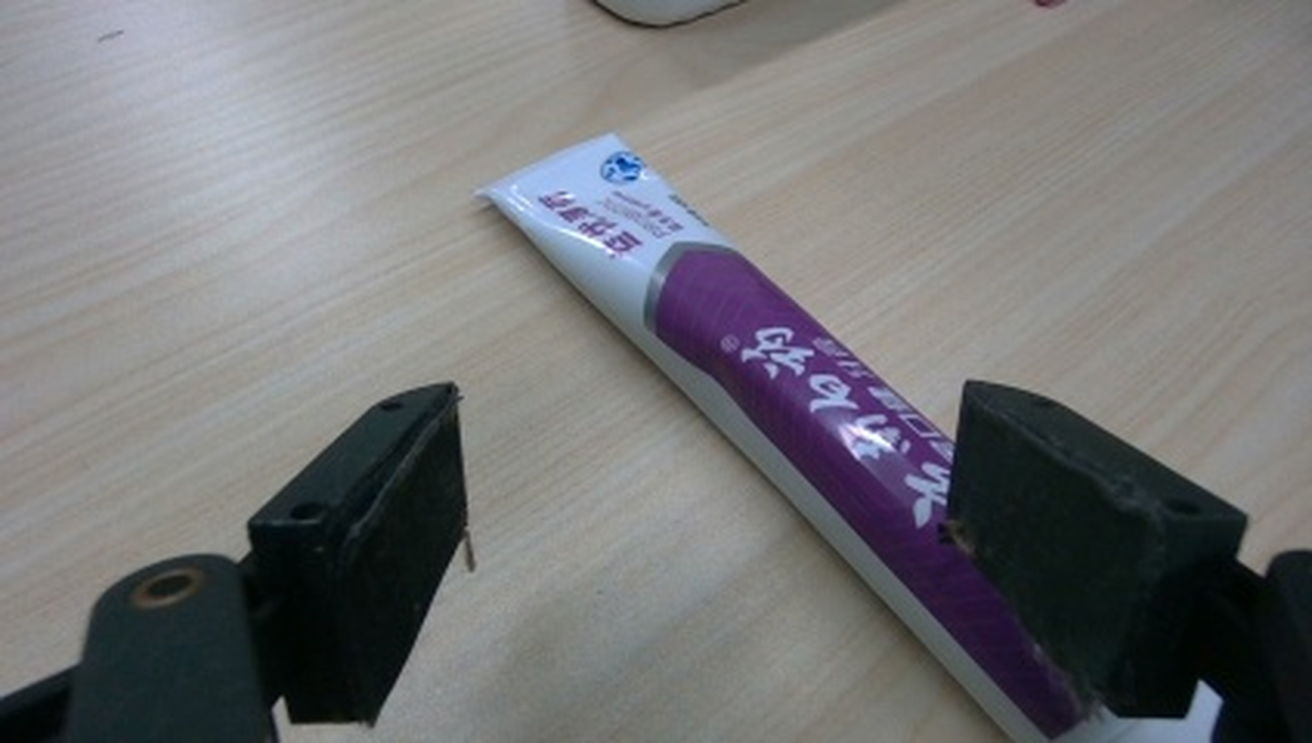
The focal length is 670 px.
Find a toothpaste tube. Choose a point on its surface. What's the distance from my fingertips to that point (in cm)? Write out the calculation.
Where the fingertips would meet: at (713, 416), depth ~ 11.4 cm
Toothpaste tube: at (849, 450), depth ~ 11.9 cm
Forward = object depth - fingertip depth = 11.9 - 11.4 = 0.5 cm
Right of the fingertips ~ 2.5 cm
Down from the fingertips ~ 0.6 cm
Total distance = sqrt(forward**2 + right**2 + down**2) = sqrt(0.5**2 + 2.5**2 + 0.6**2) = 2.6 cm
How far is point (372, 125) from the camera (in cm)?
21.1
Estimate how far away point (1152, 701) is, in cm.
6.4
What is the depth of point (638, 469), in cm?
14.4
